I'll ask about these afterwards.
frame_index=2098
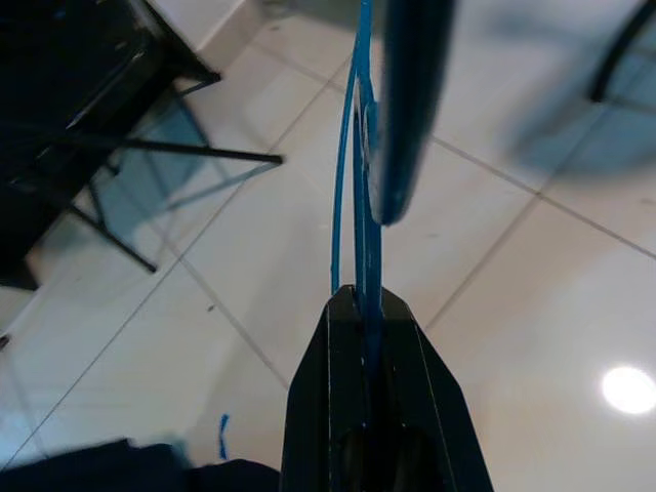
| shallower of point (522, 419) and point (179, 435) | Point (522, 419) |
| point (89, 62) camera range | 0.857 m |
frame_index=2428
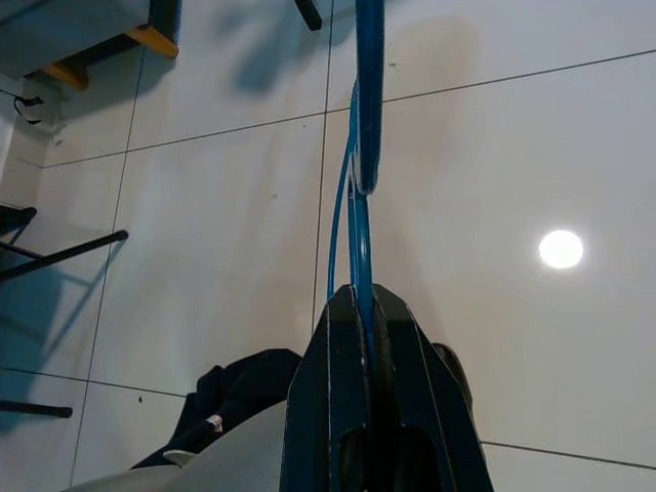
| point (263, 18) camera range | 0.994 m |
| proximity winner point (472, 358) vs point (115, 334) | Point (472, 358) |
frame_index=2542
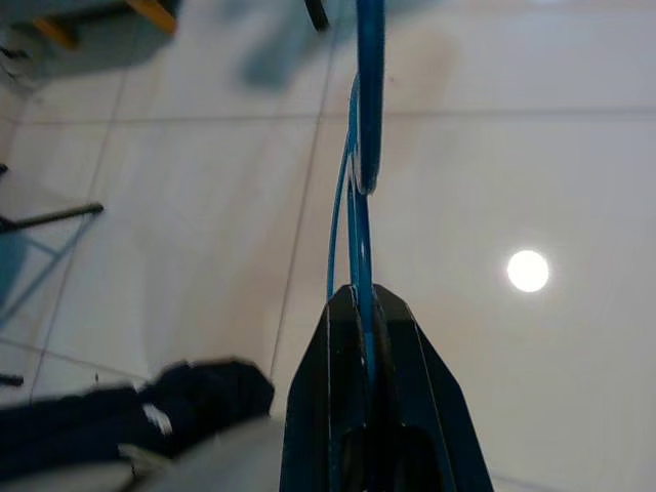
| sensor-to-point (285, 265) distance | 0.818 m |
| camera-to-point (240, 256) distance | 0.852 m |
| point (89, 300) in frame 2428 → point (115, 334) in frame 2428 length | 0.136 m |
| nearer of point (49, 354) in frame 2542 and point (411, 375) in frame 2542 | Point (411, 375) in frame 2542 |
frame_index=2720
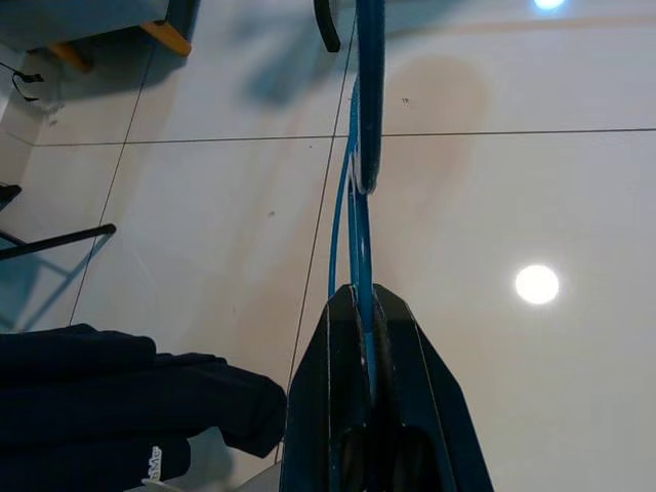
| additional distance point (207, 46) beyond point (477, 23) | 0.233 m |
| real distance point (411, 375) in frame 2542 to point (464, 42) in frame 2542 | 0.896 m |
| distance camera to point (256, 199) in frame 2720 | 0.888 m |
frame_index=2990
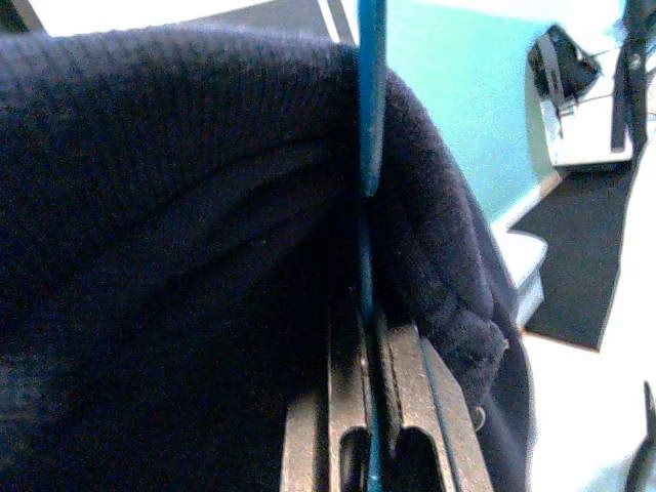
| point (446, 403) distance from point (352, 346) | 0.019 m |
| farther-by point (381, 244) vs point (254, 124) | 0.020 m |
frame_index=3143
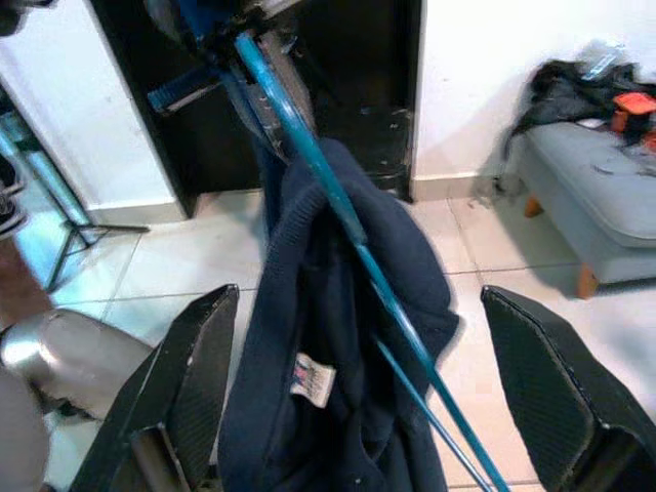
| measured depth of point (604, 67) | 1.023 m |
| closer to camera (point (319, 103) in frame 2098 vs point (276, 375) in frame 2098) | Point (276, 375) in frame 2098 |
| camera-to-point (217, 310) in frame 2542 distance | 0.843 m |
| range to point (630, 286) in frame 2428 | 0.588 m |
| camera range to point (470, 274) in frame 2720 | 0.707 m |
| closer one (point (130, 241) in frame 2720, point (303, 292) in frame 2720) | Point (303, 292) in frame 2720 |
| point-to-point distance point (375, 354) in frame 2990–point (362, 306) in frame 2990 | 0.010 m |
